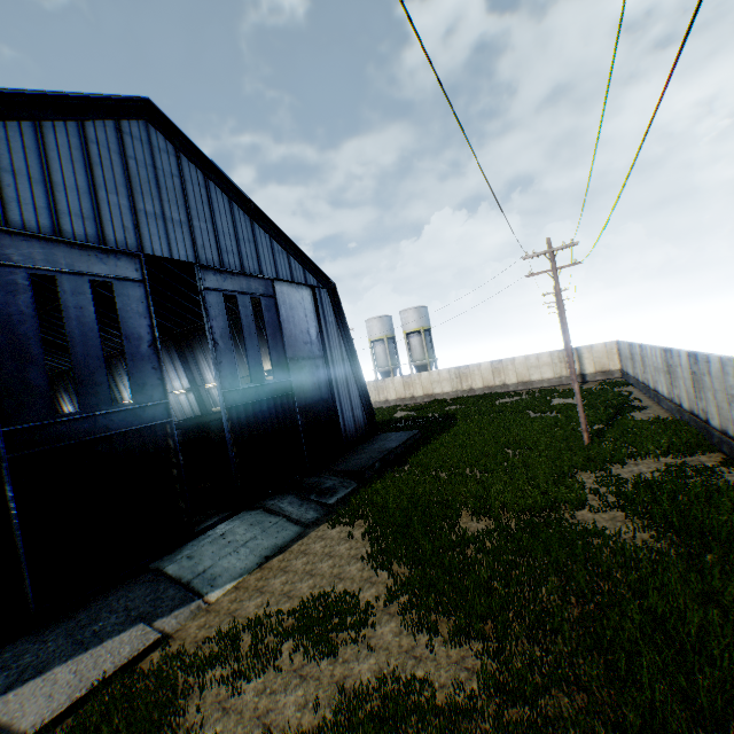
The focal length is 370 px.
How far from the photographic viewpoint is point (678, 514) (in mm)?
9625

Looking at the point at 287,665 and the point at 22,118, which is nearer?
the point at 287,665

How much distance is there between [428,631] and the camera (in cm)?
745

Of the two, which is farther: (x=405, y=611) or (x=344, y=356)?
(x=344, y=356)

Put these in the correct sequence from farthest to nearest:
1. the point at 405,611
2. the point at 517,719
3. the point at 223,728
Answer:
1. the point at 405,611
2. the point at 223,728
3. the point at 517,719

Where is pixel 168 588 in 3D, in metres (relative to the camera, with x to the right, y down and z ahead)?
(-5.70, 6.36, 10.52)

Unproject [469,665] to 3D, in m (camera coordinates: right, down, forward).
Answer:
(1.85, 5.38, 6.61)

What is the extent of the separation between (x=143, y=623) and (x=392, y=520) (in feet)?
24.6

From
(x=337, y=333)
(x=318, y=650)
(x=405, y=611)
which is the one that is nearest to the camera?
(x=318, y=650)

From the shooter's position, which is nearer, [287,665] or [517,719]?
[517,719]

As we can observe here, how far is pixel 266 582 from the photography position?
10711mm

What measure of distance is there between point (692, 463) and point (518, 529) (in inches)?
312

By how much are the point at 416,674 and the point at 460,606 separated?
1.61 m

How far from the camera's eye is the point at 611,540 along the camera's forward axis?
944cm

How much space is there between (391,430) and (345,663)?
21589 millimetres

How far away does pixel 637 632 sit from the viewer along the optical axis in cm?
618

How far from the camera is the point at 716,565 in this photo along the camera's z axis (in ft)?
24.6

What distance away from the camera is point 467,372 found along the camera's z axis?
42812 mm

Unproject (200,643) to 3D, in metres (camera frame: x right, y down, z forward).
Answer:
(-3.89, 6.45, 8.55)

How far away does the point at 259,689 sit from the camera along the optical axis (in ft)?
22.7

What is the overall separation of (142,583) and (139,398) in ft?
18.6

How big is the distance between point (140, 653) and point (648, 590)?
11.1 metres

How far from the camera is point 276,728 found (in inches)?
240
